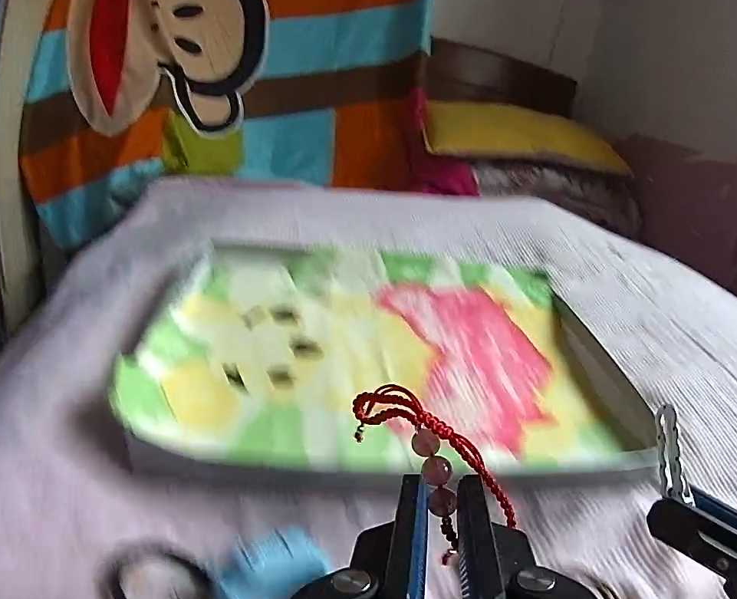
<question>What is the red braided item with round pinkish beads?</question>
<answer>It is a braided cord bracelet with beads.</answer>
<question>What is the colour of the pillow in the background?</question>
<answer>The pillow is yellow.</answer>
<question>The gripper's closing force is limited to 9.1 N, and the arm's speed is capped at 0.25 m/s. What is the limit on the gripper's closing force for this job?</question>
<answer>The gripper's closing force is limited to 9.1 N.</answer>
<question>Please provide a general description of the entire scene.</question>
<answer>The photo shows a bed with a pale cover, on which a shallow tray or box with a colourful lining rests. In the foreground, a gripper is at a beaded cord, and a few other small items lie nearby. A patterned fabric with a cartoon face hangs in the background, beside a pillow at the end of the bed.</answer>
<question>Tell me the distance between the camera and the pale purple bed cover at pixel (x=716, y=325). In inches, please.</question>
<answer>about 17.3 inches</answer>
